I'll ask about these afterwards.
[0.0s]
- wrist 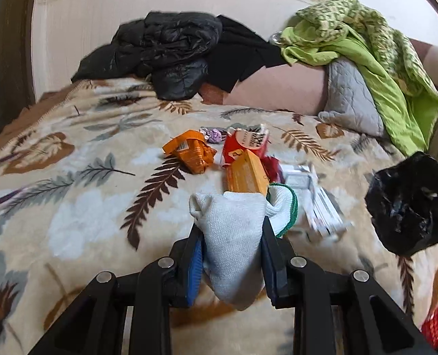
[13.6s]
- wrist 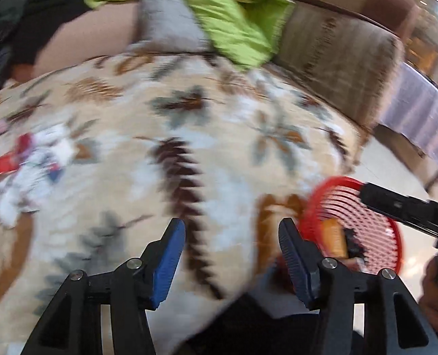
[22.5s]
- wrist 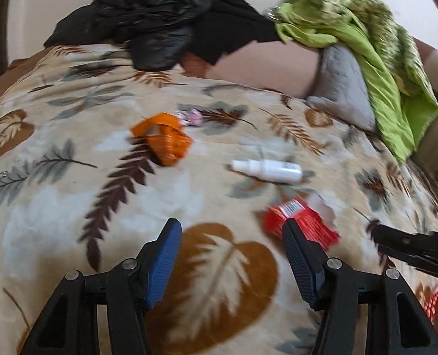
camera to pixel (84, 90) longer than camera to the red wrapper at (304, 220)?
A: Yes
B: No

A: Yes

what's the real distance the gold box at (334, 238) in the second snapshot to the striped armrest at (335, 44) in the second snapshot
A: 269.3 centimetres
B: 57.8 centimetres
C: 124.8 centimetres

B: 57.8 centimetres

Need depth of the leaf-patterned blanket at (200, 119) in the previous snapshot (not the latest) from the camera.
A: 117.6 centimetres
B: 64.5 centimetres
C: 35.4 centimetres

C: 35.4 centimetres

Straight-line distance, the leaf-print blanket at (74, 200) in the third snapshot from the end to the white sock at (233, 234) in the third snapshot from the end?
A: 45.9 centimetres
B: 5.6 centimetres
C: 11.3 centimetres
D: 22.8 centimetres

D: 22.8 centimetres

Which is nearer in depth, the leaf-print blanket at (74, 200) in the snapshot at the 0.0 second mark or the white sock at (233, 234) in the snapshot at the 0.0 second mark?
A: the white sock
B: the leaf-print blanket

A: the white sock

